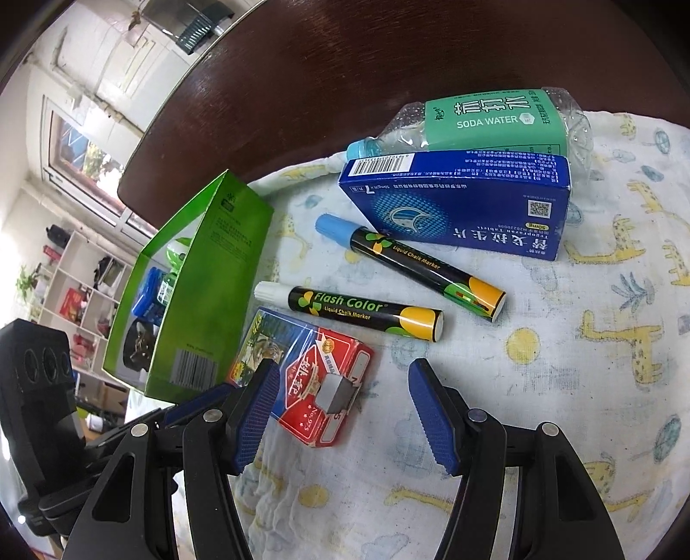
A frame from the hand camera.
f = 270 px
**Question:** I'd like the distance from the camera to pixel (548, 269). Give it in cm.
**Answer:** It's roughly 11.1 cm from the lens.

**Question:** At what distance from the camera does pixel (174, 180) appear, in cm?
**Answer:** Estimated at 27.0 cm.

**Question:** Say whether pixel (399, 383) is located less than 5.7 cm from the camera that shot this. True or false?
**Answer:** False.

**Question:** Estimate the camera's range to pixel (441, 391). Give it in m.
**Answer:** I'd estimate 0.090 m.

